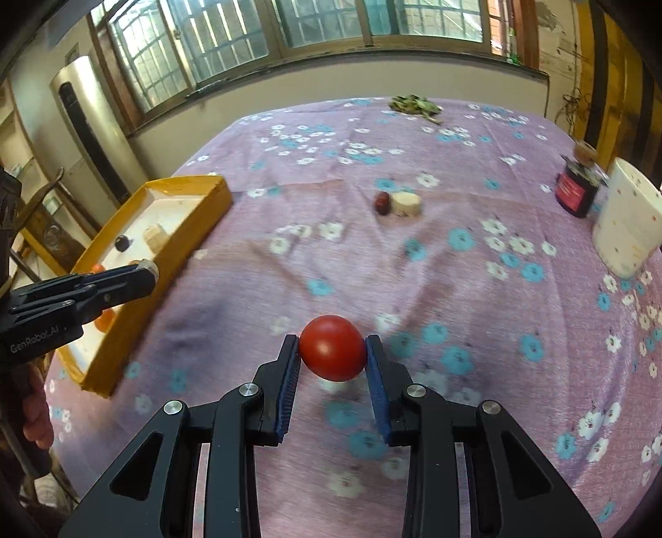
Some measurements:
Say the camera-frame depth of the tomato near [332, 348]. The tomato near [332, 348] sits 10.2 cm from the camera.
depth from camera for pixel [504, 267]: Along the camera's viewing axis, pixel [504, 267] is 18.0 cm out.
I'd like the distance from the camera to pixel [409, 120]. The picture puts pixel [409, 120] at a depth of 39.3 cm.
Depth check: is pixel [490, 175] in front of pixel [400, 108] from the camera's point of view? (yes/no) Yes
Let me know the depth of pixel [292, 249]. Relative to the camera, pixel [292, 249] sits at a depth of 22.6 cm.
